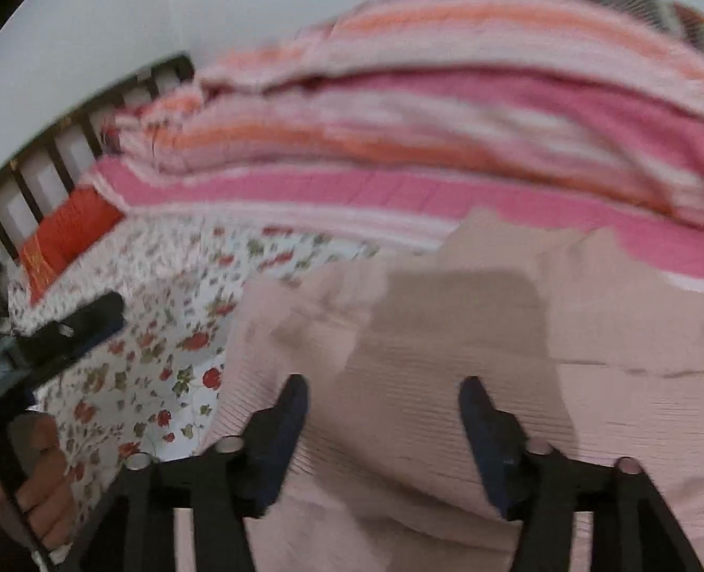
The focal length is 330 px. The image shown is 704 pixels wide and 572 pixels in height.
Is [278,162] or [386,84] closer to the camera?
[386,84]

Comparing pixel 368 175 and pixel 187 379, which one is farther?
pixel 368 175

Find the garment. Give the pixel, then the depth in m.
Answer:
(616, 321), 0.162 m

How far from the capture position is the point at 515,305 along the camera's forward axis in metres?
0.198

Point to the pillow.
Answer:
(66, 236)

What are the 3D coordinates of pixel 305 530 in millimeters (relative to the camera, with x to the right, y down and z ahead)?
(-26, 119, 126)

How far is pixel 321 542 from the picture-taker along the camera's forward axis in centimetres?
12.0

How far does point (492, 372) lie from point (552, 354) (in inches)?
1.58

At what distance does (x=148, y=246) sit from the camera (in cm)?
42.6

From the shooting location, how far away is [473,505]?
0.111 metres

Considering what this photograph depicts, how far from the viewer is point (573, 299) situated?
0.186 metres

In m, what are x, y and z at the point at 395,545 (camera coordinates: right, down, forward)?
(0.017, 0.117, 0.112)

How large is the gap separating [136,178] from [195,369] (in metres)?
0.630

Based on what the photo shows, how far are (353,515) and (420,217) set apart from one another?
0.248m

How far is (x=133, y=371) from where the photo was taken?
0.242m

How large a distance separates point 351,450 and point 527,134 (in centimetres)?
27.8

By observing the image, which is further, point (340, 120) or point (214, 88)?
point (214, 88)

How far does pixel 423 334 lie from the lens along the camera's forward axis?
202 mm

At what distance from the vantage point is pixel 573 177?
23.4cm
